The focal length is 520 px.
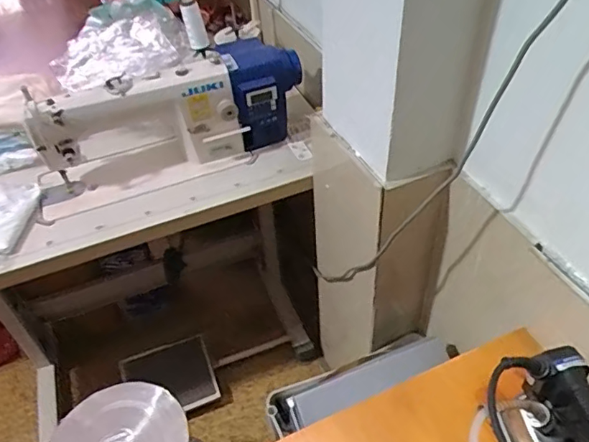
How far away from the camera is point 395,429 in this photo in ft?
2.313

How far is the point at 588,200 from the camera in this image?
0.676 meters

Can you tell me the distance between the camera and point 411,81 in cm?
74.0

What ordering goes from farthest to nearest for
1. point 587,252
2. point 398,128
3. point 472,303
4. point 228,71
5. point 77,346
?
point 77,346 → point 228,71 → point 472,303 → point 398,128 → point 587,252

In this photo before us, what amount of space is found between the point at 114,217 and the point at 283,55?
487 millimetres

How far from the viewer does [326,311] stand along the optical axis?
1.500m

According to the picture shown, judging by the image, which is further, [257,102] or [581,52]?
[257,102]

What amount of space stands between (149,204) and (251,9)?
0.617 meters

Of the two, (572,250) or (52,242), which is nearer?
(572,250)

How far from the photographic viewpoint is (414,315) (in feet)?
4.050

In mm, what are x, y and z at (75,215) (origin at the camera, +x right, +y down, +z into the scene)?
(-458, -11, 1090)

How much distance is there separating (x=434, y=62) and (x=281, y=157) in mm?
525

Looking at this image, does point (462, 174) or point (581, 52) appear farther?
point (462, 174)

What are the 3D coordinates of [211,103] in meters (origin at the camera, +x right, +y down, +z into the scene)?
(-0.175, -0.248, 1.103)

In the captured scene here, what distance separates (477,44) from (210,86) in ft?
1.818

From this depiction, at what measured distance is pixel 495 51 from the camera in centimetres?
72.1

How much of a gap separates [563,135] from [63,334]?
148.8cm

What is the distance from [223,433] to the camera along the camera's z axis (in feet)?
4.907

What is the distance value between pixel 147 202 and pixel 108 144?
0.575 ft

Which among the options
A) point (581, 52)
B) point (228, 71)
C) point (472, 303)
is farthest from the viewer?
point (228, 71)

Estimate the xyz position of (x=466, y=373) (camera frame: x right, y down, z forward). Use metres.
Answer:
(0.248, 0.220, 0.753)

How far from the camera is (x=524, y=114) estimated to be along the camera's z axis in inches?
26.96

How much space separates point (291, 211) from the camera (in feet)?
5.176
